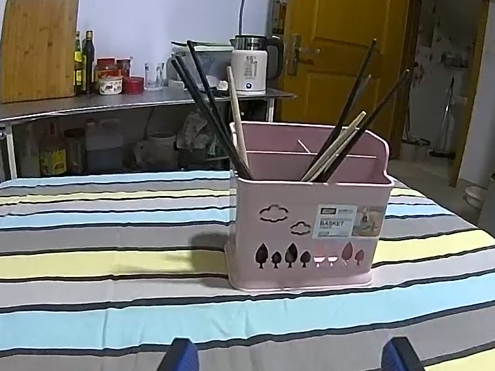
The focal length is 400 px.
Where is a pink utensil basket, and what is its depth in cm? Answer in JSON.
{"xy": [295, 233], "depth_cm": 36.4}
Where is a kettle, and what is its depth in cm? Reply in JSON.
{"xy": [255, 65], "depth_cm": 142.2}
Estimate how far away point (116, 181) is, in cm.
61.8
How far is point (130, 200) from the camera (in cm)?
53.1
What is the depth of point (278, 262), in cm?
37.5
